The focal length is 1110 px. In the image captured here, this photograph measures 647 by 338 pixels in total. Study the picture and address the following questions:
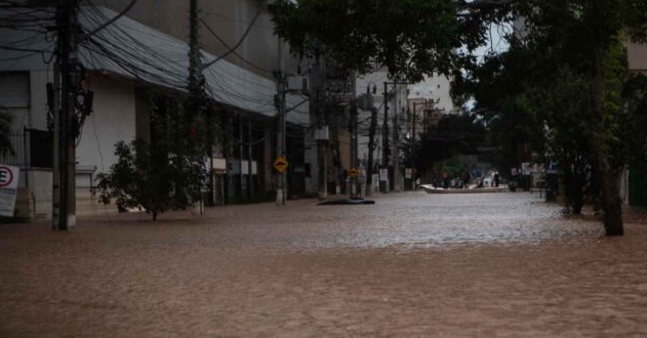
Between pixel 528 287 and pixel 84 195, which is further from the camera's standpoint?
pixel 84 195

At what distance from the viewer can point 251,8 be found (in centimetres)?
6820

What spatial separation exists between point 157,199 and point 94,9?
21.9 ft

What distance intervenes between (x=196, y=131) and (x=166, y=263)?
20.0 meters

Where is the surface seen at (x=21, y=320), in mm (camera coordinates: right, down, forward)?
(-2767, 1387, 10401)

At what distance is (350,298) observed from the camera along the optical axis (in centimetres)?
1174

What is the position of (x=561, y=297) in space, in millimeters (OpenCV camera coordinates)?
(2464, 1335, 11436)

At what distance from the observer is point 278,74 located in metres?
64.0

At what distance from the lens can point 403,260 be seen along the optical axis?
55.9 ft

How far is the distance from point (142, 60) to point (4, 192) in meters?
19.5

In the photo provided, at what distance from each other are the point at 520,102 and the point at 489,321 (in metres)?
26.2

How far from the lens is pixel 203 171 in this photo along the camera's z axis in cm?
3695

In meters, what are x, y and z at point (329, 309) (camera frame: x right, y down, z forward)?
(0.06, 1.36, 10.76)

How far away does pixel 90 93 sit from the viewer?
94.4 feet

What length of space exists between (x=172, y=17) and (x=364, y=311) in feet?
140

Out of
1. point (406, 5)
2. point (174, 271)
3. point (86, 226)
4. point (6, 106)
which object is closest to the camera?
point (174, 271)

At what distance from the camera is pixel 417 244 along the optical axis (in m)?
21.4

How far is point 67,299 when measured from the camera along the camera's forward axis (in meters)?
12.1

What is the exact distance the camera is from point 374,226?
30.3 m

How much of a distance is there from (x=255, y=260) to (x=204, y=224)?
15.6 metres

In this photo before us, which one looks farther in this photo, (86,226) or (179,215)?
(179,215)

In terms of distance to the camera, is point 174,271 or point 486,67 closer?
point 174,271

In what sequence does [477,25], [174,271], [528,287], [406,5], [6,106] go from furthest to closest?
[6,106]
[477,25]
[406,5]
[174,271]
[528,287]
